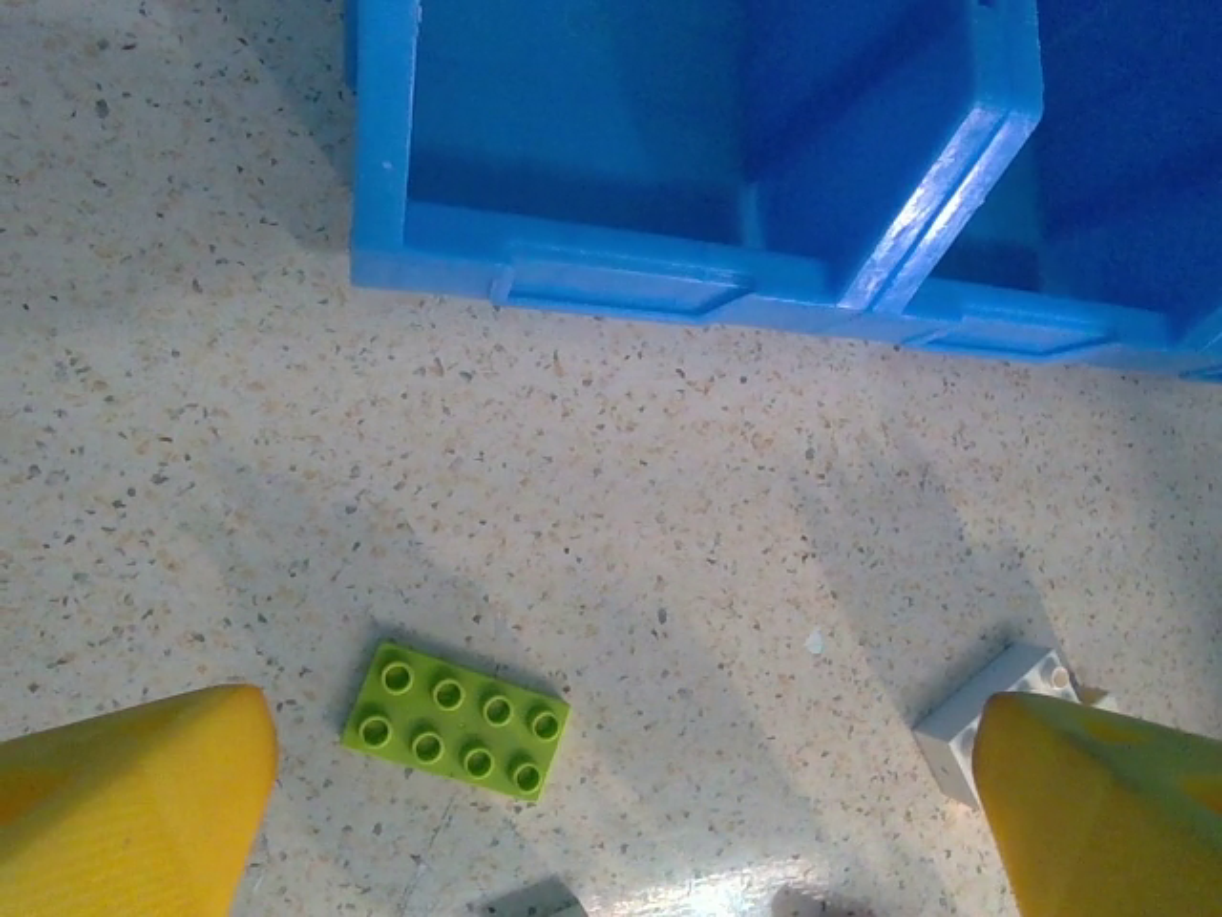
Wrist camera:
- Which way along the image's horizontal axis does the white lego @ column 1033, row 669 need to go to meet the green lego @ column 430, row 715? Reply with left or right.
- Left.
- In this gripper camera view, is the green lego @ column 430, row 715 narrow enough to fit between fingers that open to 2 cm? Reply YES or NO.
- NO.
